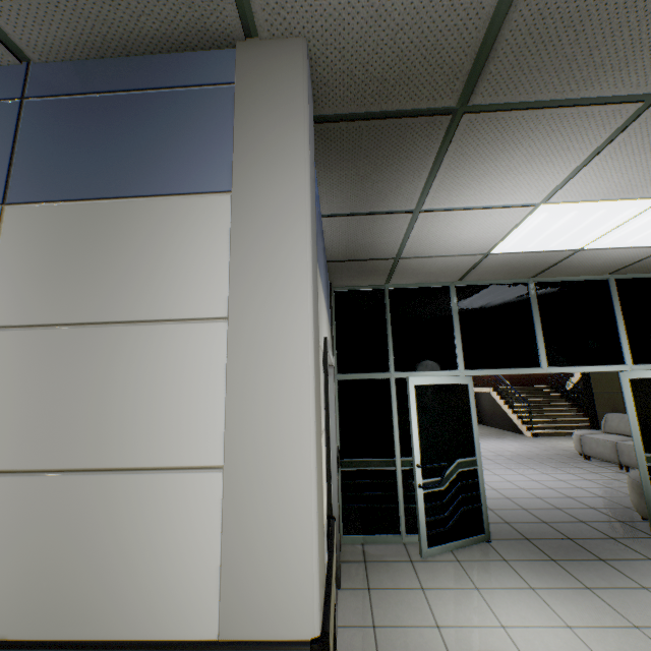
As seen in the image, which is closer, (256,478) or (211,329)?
(256,478)

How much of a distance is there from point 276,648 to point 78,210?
1632 mm

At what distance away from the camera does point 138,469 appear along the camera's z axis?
3.53 feet

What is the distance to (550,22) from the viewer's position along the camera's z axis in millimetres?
1328

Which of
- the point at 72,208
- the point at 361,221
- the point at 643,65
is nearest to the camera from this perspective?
the point at 72,208

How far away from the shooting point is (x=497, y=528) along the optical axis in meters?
4.29

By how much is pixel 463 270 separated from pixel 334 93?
306cm

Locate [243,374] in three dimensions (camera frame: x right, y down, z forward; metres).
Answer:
(-0.28, 0.17, 1.09)

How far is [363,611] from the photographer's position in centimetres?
276

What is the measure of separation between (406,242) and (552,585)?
353cm

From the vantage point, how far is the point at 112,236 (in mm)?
1246

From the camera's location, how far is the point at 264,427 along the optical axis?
106cm

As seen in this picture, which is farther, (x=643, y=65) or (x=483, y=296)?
(x=483, y=296)

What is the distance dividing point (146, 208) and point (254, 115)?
1.83 feet

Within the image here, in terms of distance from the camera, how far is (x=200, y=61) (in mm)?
1386

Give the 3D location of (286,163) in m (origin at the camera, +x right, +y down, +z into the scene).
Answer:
(-0.15, -0.62, 1.24)

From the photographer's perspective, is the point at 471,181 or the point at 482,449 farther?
the point at 482,449

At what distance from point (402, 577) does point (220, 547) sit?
3074 mm

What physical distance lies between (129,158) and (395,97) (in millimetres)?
1282

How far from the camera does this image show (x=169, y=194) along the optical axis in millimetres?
1269

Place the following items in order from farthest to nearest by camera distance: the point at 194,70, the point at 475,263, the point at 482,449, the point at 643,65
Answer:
the point at 482,449 > the point at 475,263 > the point at 643,65 > the point at 194,70

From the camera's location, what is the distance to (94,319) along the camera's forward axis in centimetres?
118

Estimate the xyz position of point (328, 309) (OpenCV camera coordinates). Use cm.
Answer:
(3, -17, 354)
